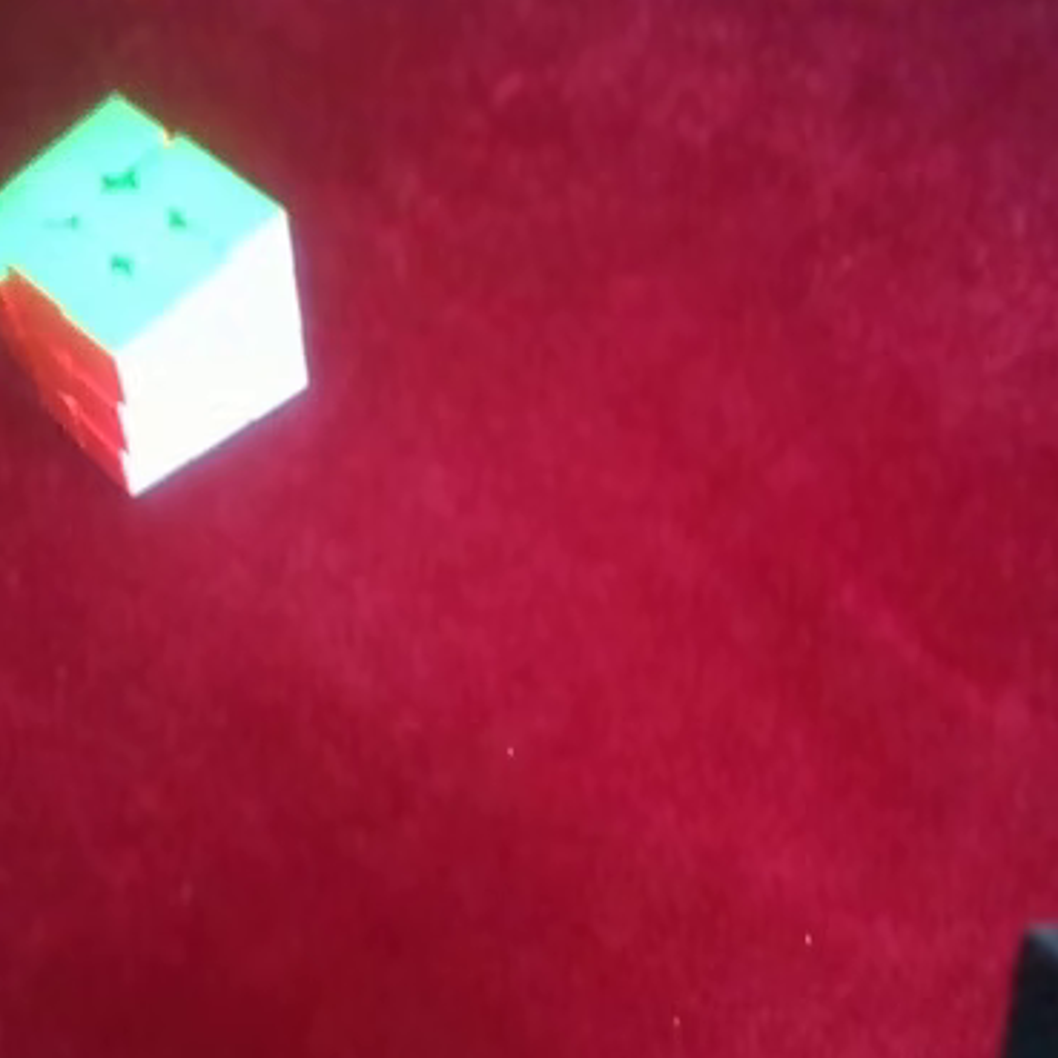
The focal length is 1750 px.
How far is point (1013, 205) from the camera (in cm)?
48.2
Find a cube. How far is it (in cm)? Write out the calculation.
Pixel: (130, 268)
Opposite edges: (54, 143), (242, 424)
Apparent size = sqrt((242 - 54)^2 + (424 - 143)^2) = 338 px
Actual size ≈ 7.7 cm
Distance = focal length * actual size / apparent size = 1750 * 7.7 / 338 = 39.9 cm
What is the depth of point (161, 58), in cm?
50.7
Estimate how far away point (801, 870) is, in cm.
38.8
